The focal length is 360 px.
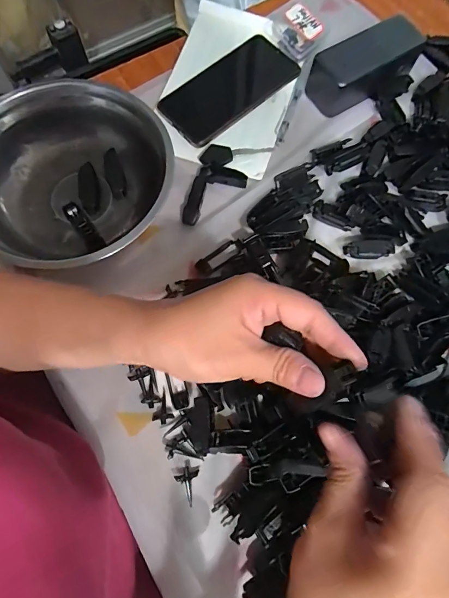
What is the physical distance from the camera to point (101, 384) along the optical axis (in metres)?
0.330

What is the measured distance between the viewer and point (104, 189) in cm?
39.2

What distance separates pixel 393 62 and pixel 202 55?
0.720 feet

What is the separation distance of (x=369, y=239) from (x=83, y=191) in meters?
0.307

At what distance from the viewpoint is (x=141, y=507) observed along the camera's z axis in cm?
30.9

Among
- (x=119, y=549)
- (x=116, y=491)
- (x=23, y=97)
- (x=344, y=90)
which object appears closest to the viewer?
(x=119, y=549)

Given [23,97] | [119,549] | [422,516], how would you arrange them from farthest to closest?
[23,97]
[119,549]
[422,516]

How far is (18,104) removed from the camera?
1.196ft

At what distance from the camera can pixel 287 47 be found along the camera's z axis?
0.442 metres

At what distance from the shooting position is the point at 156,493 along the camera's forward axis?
315 millimetres

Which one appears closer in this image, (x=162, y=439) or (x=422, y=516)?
(x=422, y=516)

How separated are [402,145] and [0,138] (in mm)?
437

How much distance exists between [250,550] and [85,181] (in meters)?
0.394

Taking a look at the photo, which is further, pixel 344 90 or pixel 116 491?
pixel 344 90

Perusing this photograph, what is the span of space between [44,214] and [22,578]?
327 millimetres

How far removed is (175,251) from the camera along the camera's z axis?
0.378 meters

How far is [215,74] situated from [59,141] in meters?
0.198

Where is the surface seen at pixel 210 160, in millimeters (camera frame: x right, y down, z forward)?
(-16, -154, 402)

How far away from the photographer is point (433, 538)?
13.8 cm

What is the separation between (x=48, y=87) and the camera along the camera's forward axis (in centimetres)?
36.6

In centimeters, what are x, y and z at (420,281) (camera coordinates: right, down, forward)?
(19.3, -1.7, 35.5)

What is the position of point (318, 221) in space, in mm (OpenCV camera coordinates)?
(102, -84, 394)
